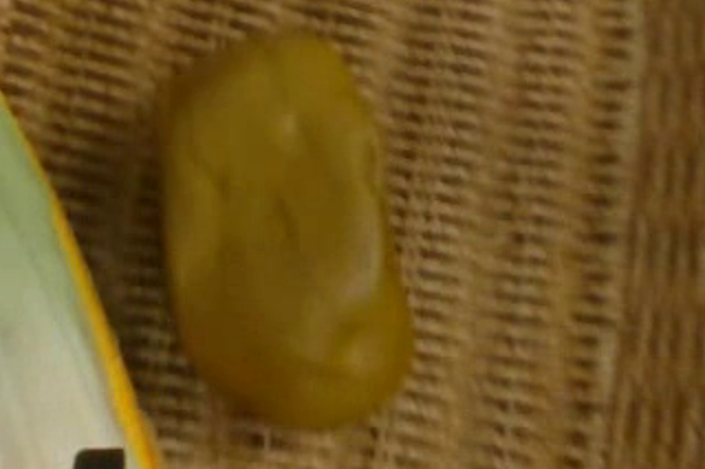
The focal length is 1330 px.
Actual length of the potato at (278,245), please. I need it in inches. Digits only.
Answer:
3.5
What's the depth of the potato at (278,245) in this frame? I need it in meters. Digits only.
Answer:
0.290
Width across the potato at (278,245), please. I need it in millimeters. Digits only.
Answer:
50
